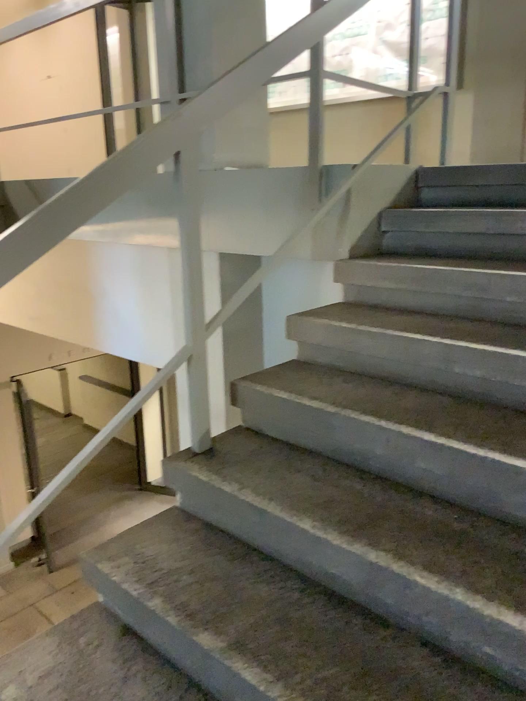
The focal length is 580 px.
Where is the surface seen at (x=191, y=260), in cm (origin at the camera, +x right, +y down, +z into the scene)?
(-19, -23, 159)

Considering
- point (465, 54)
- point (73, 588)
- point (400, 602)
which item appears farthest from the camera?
point (465, 54)

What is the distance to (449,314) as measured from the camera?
1916mm

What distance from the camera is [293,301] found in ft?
9.28

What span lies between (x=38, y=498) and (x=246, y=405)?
674 mm

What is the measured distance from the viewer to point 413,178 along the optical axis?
2.40 metres

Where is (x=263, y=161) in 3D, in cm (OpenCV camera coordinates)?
(1, -84, 270)

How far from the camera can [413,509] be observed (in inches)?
54.5

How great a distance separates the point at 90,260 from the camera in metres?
3.94

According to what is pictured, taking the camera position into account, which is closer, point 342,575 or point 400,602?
point 400,602

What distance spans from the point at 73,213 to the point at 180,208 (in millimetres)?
358

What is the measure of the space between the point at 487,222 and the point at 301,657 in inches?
64.1

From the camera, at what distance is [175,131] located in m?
1.45

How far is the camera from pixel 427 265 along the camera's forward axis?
195 centimetres

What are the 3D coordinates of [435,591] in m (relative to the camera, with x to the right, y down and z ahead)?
(0.34, 0.48, 1.13)

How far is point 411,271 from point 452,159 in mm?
888

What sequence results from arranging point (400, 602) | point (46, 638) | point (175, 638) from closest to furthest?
1. point (400, 602)
2. point (175, 638)
3. point (46, 638)

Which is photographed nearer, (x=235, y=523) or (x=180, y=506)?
(x=235, y=523)

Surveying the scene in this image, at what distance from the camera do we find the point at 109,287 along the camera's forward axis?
12.9 ft

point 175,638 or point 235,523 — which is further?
point 235,523

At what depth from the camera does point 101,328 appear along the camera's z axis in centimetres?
403

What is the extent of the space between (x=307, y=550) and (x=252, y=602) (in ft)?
0.56

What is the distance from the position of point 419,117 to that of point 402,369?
51.1 inches
